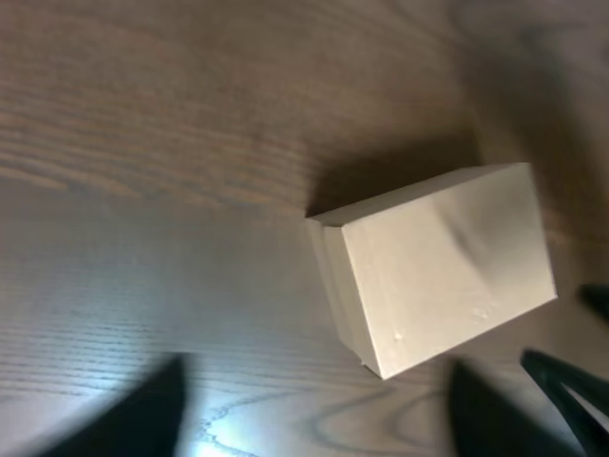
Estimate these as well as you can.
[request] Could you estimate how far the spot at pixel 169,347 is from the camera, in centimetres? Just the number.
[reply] 38.6
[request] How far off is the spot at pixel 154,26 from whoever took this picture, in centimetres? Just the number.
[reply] 36.2
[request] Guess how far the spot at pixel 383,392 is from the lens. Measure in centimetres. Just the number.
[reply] 46.0
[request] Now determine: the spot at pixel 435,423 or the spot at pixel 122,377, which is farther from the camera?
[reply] spot at pixel 435,423
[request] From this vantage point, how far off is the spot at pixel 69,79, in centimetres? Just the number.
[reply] 34.6
